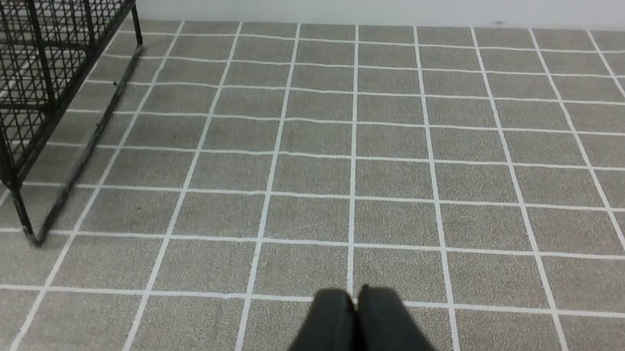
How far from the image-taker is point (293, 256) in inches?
13.92

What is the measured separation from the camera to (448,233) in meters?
0.370

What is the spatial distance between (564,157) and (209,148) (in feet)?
0.730

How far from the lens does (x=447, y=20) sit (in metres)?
0.591

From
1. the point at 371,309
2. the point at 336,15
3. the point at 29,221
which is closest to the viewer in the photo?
the point at 371,309

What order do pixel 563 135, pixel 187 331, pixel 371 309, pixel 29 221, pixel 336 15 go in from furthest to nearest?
1. pixel 336 15
2. pixel 563 135
3. pixel 29 221
4. pixel 187 331
5. pixel 371 309

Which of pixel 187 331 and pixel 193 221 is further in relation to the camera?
pixel 193 221

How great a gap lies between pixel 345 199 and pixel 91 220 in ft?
0.457

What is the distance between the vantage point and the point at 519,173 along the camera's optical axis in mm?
417

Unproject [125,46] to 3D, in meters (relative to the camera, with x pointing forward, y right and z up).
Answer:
(0.544, -0.146, 0.101)

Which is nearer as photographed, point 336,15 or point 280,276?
point 280,276

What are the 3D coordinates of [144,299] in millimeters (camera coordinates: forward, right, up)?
(332, -79, -59)

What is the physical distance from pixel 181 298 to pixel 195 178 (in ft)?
0.314

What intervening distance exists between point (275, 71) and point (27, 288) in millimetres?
246

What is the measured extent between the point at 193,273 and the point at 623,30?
1.436 ft

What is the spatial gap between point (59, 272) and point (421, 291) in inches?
7.03

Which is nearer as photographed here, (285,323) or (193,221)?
(285,323)

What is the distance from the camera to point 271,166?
418mm

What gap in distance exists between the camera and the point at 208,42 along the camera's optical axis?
558 millimetres

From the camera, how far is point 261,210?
1.258ft

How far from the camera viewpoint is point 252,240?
0.364 m

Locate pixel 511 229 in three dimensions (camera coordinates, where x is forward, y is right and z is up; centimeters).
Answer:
(37.4, 10.8, -2.9)

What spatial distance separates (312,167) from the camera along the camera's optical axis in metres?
0.417
